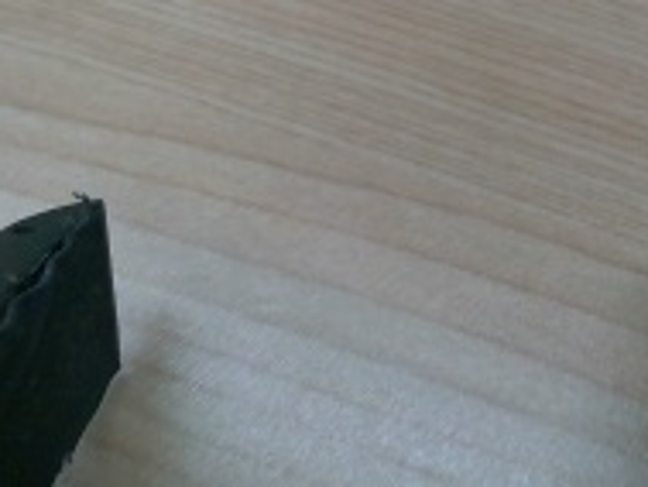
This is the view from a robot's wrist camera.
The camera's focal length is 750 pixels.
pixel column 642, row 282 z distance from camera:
0.108 m.
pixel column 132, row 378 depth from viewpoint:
0.105 m.
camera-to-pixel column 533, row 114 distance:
0.121 m.
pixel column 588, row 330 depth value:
0.105 m.
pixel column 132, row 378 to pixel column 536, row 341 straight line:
0.057 m.
